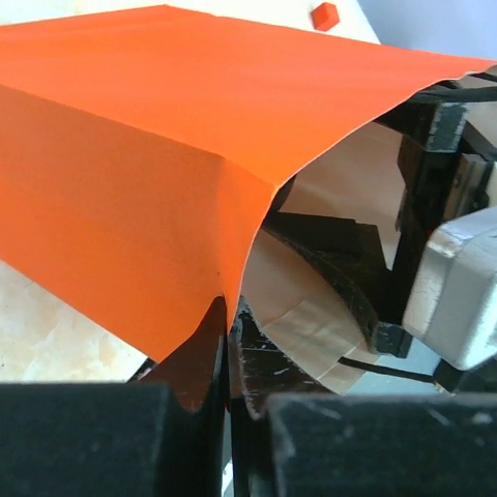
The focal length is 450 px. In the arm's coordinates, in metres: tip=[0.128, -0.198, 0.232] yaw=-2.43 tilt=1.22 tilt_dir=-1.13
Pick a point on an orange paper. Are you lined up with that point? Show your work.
Orange paper: at (116, 128)
Spot straight below the gripper: (45, 339)
Error right in the image ≈ -0.047 m (measured in the arm's xy plane; from this camera angle, the point appears right of the landing spot)
Error up in the image ≈ 0.045 m
Image right, in the arm's axes = (cos(yaw), sin(yaw)) = (cos(-2.43), sin(-2.43)) = (-0.757, -0.653)
Image up, in the arm's axes = (-sin(yaw), cos(yaw)) = (0.653, -0.757)
Move = error right · image right + error up · image up = -0.047 · (-0.757, -0.653) + 0.045 · (0.653, -0.757) = (0.065, -0.003) m
Goal = tip + move = (0.128, -0.198) + (0.065, -0.003) = (0.193, -0.201) m
Distance to move = √(0.065² + (-0.003)²) = 0.065 m
Lined up (within 0.02 m)? 0.065 ≥ 0.02, so no
